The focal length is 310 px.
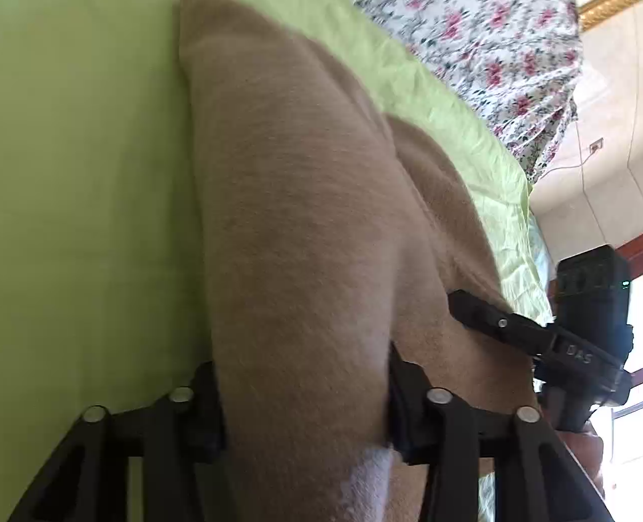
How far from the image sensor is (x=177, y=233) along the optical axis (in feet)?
0.376

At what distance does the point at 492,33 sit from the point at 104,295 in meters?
0.563

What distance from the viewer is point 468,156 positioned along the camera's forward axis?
16.94 inches

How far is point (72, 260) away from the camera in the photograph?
80mm

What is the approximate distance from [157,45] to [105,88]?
4.9 centimetres

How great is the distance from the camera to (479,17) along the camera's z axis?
30.4 cm

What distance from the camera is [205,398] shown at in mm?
78

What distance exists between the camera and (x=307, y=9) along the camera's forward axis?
217 mm

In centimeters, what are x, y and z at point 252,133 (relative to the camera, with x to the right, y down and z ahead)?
(-2.3, -4.3, 9.7)

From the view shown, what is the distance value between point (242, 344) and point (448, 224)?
0.174m

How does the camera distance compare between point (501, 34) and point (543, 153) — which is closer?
point (501, 34)

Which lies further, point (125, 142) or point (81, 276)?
point (125, 142)

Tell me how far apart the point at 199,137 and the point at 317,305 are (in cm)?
8.0

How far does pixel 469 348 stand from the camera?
6.36 inches

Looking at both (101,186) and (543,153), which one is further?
(543,153)

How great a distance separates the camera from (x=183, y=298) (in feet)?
0.354

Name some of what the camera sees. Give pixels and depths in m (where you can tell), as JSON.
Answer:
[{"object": "beige fleece garment", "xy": [296, 221], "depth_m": 0.088}, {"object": "green sheet", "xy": [39, 169]}]

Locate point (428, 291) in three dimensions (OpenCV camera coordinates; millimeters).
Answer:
(51, 14, 140)
